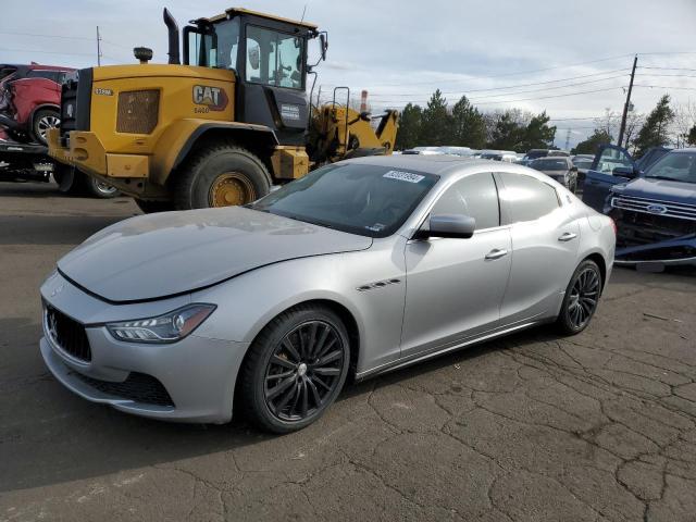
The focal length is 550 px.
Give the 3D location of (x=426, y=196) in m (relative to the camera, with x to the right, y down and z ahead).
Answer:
(0.53, -0.43, 3.68)

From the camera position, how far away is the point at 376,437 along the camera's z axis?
10.00 ft

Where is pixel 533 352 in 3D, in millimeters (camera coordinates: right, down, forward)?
(1507, 747, 4465)

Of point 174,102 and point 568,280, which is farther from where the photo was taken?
point 174,102

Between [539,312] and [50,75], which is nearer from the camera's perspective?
[539,312]

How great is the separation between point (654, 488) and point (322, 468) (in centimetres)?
167

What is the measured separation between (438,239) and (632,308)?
11.4ft

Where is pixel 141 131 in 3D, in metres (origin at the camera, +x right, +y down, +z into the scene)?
(-2.76, -1.74, 7.35)

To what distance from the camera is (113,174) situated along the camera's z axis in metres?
6.99

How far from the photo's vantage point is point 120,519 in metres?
2.31

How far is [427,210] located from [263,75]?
541cm

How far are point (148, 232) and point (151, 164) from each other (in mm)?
4256

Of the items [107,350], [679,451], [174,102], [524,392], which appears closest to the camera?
[107,350]

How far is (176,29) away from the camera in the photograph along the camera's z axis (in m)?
8.23

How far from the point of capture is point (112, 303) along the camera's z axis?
2.70 metres

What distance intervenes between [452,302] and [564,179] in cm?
1714

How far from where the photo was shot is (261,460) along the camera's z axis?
2.77 metres

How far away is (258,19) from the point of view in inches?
311

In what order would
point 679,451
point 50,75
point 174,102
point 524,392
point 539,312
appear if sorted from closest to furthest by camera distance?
point 679,451
point 524,392
point 539,312
point 174,102
point 50,75

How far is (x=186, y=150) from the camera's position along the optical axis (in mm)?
7148

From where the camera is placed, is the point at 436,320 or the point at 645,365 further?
the point at 645,365

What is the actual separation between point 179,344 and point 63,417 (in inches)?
39.6

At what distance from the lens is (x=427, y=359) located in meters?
3.68
